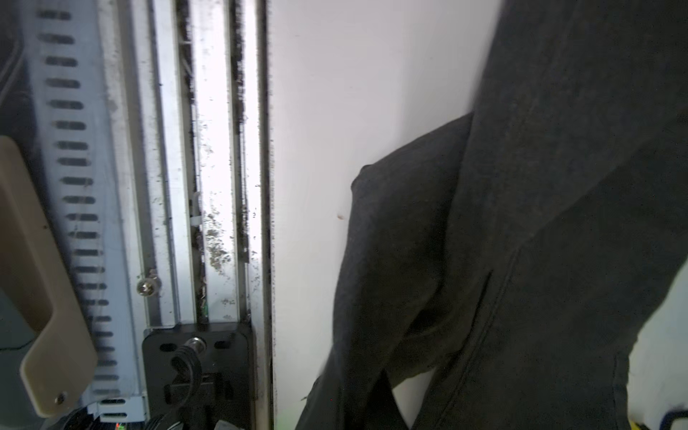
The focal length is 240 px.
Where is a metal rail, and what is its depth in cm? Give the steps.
Location: (216, 186)
Opposite edges: (195, 161), (234, 160)
Size in pixels = √((234 − 195)² + (161 − 160)²) = 39 px
Physical size ≈ 2.4 cm
Depth = focal length × physical size / size in pixels = 240 × 2.4 / 39 = 14.8 cm
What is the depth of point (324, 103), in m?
0.16
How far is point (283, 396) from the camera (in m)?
0.19
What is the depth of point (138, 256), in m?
0.16
